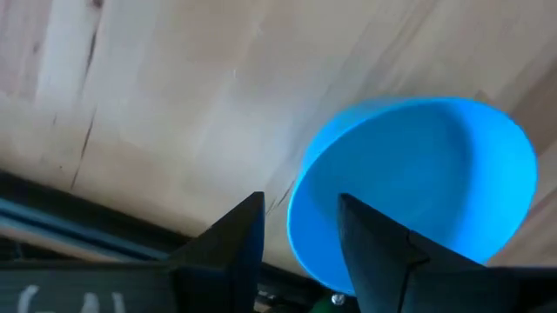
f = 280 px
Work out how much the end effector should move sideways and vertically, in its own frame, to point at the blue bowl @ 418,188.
right by 3.1 in, down by 1.0 in

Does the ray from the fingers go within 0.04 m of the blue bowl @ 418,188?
no

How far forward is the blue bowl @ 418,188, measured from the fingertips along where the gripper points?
around 2.8 in

